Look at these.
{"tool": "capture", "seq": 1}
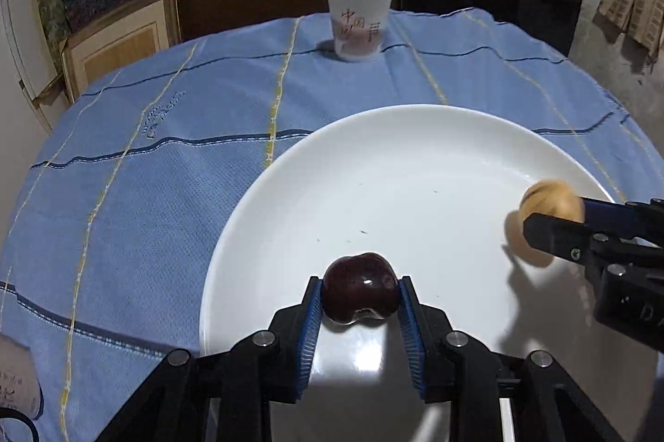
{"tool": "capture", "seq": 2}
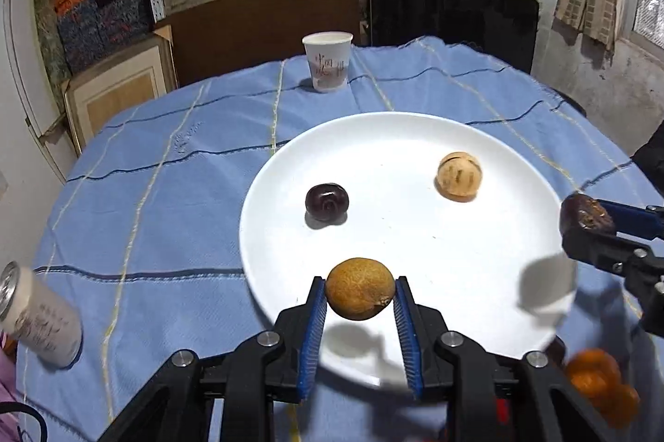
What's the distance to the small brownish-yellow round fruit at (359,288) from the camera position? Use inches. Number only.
4.3
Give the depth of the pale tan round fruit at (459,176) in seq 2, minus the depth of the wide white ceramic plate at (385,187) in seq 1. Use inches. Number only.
2.4
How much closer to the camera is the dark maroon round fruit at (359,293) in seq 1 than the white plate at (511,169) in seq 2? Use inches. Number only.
5.4
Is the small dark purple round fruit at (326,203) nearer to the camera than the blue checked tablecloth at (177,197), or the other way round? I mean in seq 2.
small dark purple round fruit
